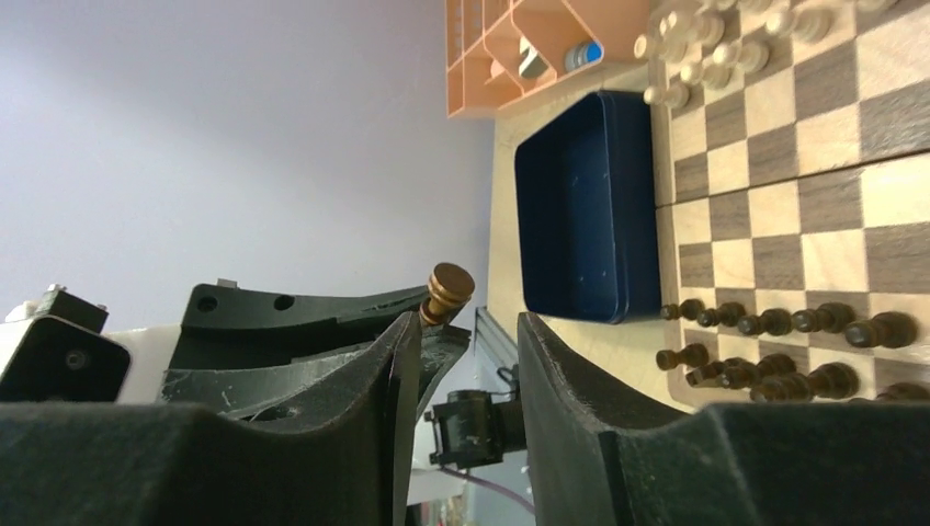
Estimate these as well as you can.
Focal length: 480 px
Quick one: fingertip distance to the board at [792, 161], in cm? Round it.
21 cm
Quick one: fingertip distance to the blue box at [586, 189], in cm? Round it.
38 cm
